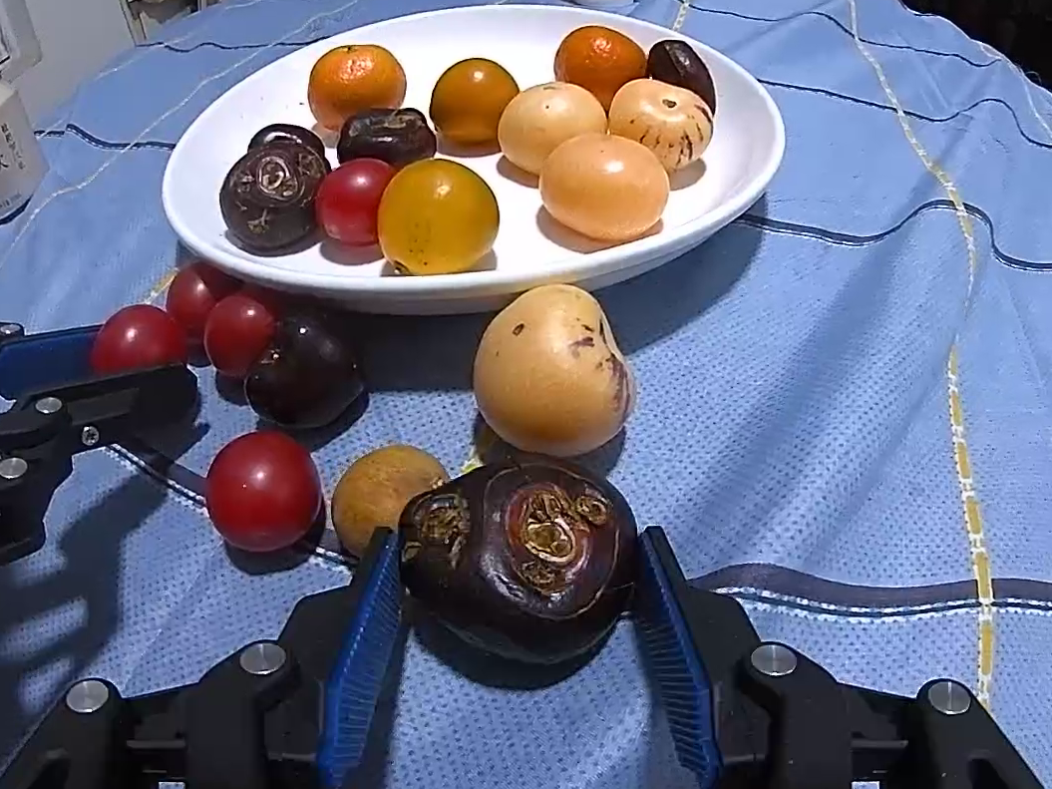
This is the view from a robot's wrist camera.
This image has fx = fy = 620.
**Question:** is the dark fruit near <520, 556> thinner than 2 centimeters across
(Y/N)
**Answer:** N

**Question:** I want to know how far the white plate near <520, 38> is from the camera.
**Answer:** roughly 31.0 centimeters

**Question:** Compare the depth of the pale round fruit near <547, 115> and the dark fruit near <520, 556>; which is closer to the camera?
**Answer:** the dark fruit

